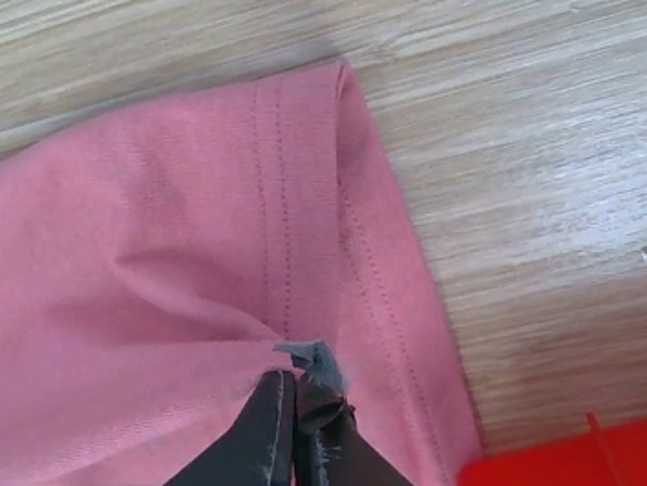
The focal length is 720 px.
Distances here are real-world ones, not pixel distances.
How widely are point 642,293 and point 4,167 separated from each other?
0.186 metres

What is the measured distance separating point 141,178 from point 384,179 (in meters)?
0.068

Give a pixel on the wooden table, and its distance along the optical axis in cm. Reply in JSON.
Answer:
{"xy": [600, 212], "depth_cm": 19.6}

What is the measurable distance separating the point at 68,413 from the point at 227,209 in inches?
3.40

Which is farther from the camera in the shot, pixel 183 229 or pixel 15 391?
pixel 15 391

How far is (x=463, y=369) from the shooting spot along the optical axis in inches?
8.38

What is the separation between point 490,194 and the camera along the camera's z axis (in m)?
0.198

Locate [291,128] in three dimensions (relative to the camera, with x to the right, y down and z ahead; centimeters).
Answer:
(-0.9, -3.0, 19.5)

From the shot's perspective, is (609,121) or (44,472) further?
(44,472)

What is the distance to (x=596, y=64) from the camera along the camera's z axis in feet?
0.611

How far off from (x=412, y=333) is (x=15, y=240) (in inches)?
4.81

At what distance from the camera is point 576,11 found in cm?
18.4

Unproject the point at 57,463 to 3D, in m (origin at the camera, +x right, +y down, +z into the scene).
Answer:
(-0.085, 0.070, 0.222)

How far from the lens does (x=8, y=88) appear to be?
0.681ft

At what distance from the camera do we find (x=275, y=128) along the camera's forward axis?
196 mm

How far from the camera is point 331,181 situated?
0.197 m

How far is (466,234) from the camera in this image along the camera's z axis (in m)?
0.202
